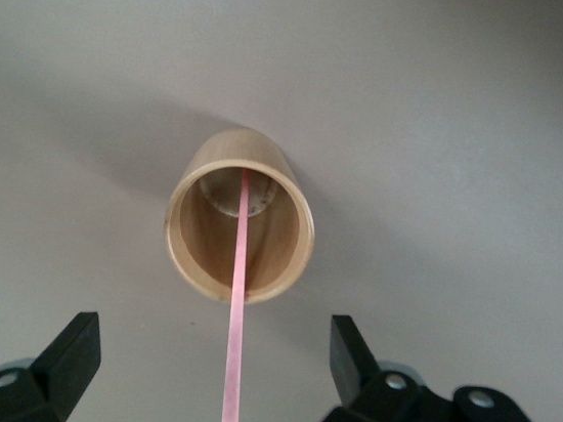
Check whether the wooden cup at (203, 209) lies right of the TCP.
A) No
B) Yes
A
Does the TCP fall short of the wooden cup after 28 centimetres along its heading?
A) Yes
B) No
B
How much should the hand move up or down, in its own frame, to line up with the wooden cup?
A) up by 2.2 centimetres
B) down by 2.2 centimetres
A
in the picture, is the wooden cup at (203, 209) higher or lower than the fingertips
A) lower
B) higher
B
